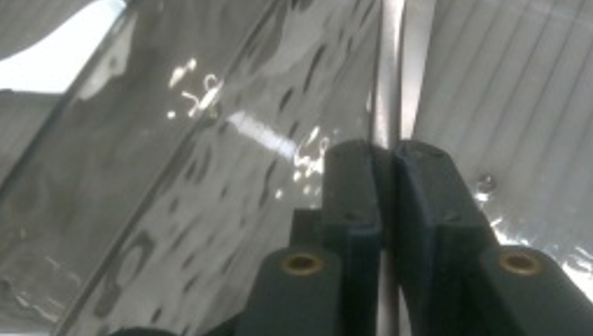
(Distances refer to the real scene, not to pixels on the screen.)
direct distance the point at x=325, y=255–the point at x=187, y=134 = 7.7 centimetres
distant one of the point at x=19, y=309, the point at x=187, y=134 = the point at x=19, y=309
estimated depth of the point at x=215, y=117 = 14.7 centimetres
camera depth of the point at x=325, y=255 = 7.4 centimetres
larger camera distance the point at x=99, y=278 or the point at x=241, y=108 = the point at x=241, y=108
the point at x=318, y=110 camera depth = 21.0 centimetres
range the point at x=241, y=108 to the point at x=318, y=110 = 6.0 centimetres
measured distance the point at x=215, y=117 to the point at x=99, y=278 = 5.2 centimetres
